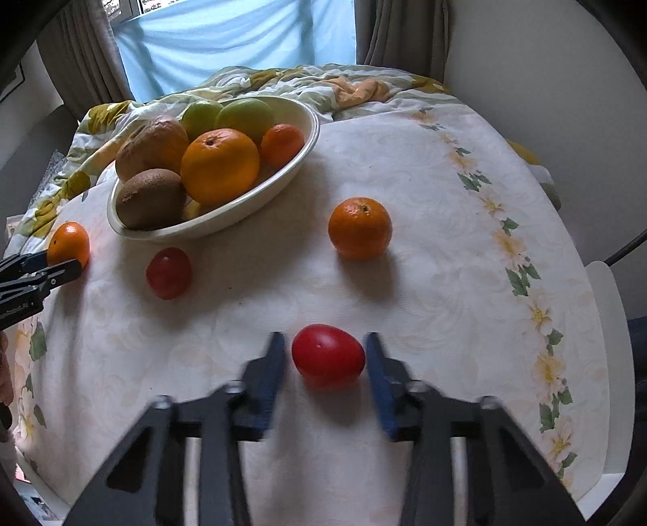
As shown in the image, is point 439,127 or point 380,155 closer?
point 380,155

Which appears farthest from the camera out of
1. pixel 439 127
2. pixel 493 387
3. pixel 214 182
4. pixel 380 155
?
pixel 439 127

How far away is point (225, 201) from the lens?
0.154 metres

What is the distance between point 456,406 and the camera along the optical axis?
0.069 metres

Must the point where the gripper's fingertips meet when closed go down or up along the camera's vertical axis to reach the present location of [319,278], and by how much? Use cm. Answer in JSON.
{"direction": "up", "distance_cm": 3.5}

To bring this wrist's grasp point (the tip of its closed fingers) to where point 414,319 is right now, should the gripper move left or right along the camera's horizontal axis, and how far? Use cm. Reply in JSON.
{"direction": "right", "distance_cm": 5.0}

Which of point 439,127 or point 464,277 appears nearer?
point 464,277

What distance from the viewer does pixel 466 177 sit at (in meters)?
0.186

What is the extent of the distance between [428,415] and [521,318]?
119 mm

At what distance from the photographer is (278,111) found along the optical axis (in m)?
0.209

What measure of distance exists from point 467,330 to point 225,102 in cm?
31.4

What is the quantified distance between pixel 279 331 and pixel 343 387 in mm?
46

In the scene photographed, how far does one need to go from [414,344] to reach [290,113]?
0.736ft

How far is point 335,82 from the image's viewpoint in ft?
2.006

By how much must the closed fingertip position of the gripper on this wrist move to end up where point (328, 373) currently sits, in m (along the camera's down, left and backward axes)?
(0.005, -0.001, 0.029)

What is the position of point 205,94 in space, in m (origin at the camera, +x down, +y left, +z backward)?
(-0.680, 0.443, -0.662)

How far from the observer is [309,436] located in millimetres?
106

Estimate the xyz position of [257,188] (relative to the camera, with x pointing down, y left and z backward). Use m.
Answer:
(-0.051, 0.039, -0.134)

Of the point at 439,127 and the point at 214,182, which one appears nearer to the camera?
the point at 214,182

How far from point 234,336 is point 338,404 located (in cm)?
6.8

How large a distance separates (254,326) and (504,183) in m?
0.249

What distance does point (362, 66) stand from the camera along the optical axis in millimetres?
819

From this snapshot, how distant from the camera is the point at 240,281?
14.7 centimetres

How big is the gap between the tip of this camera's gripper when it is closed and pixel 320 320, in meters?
0.014

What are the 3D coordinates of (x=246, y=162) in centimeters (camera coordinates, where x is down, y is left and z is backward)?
(-7.5, 5.1, -14.5)

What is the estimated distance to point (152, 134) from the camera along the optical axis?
0.434ft

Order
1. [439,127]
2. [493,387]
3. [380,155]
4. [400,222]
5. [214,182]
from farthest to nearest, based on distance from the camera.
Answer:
[439,127] → [380,155] → [400,222] → [214,182] → [493,387]
